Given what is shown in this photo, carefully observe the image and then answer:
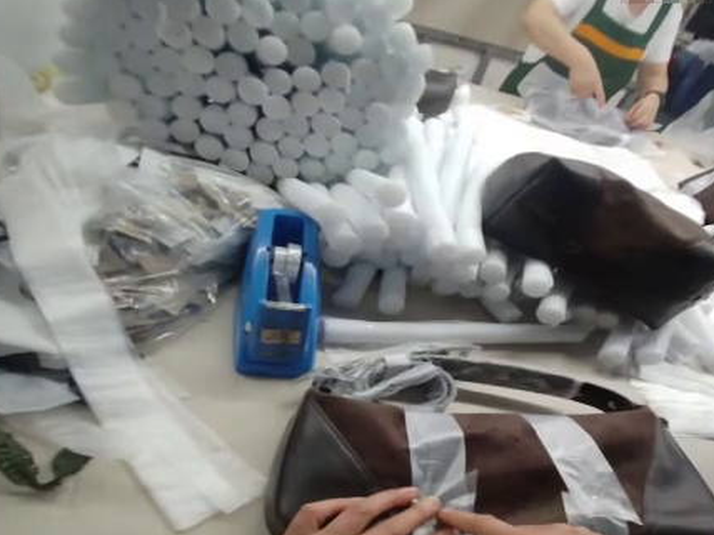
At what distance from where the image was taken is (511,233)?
0.60m

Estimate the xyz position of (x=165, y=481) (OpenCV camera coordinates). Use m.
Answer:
(-0.137, 0.197, 0.357)

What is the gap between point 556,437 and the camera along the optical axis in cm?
37.4

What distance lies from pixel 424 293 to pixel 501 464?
0.34m

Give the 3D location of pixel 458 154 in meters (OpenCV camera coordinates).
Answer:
(0.130, -0.181, 0.737)

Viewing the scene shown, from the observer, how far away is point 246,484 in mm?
367

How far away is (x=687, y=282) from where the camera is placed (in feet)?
1.83

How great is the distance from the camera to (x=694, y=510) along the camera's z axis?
0.32 metres

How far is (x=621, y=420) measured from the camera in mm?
402

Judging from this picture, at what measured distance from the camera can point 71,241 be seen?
0.48 m

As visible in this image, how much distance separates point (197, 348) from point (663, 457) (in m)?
0.43

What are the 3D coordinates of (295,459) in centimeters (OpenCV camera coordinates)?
(-4.4, 17.2, 34.3)

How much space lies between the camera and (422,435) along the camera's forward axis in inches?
14.65

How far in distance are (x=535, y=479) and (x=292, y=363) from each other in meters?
0.24

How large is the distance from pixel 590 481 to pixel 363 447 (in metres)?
0.17

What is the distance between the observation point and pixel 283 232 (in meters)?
0.57

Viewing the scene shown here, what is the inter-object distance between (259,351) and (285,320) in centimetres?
4.7
